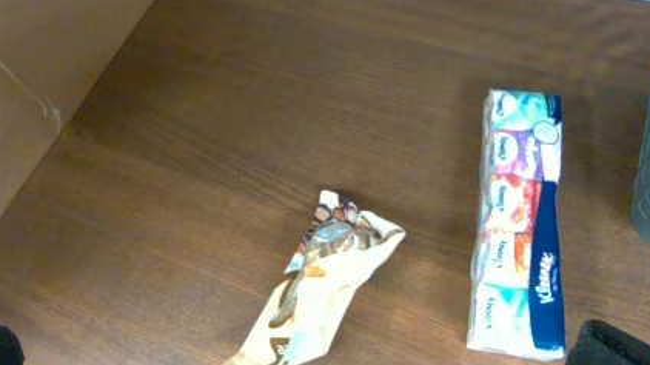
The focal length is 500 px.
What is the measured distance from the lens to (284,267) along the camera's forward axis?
53.7 centimetres

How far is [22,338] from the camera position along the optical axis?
1.773 ft

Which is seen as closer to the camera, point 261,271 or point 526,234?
point 526,234

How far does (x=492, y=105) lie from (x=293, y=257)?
0.262 meters

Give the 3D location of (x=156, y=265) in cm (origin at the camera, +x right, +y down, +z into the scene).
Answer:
(-18.8, 9.3, 55.8)

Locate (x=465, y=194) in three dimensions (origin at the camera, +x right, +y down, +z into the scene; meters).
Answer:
(0.154, 0.013, 0.547)

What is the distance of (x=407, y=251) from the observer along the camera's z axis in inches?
20.76

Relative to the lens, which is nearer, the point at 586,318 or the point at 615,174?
the point at 586,318

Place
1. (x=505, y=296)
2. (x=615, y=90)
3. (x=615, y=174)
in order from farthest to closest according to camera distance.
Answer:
(x=615, y=90) > (x=615, y=174) > (x=505, y=296)

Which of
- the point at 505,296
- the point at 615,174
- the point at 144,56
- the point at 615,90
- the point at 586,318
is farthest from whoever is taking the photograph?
the point at 144,56

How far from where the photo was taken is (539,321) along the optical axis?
42.6 centimetres

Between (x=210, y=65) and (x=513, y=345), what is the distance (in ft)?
1.655

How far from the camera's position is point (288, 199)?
57.2cm

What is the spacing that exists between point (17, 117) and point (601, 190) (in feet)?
2.202

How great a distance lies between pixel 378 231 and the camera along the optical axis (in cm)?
47.5

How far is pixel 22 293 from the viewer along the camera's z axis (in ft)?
1.852

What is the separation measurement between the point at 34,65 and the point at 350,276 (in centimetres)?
45.4

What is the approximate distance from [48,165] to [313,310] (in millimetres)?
410

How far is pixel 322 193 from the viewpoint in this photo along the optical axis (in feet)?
1.831

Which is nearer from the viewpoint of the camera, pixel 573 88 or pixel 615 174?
pixel 615 174

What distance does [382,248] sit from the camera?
46.6cm

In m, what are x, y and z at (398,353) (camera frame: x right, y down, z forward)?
(0.070, 0.165, 0.484)

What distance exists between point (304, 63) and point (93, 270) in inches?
14.20
